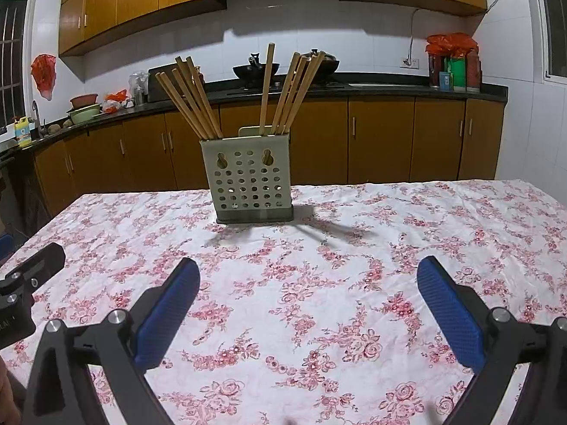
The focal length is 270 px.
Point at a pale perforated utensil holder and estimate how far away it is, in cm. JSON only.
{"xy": [247, 169], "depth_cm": 39.2}
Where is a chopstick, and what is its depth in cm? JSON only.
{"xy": [316, 60], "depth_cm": 29.8}
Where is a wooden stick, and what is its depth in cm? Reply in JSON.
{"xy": [278, 113], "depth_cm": 34.9}
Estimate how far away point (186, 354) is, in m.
0.199
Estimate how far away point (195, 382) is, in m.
0.172
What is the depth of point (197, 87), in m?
0.315
